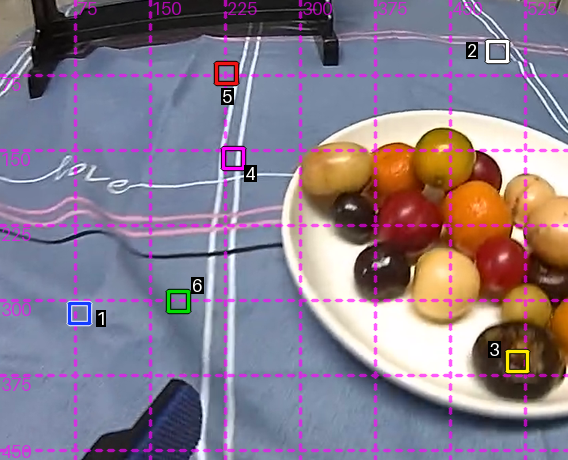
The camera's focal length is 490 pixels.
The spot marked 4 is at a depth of 37.2 cm.
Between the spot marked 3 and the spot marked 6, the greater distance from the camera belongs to the spot marked 6.
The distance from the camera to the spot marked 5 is 48.3 cm.
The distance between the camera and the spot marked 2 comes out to 50.7 cm.
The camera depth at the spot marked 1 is 26.4 cm.
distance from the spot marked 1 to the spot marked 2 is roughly 51.0 cm
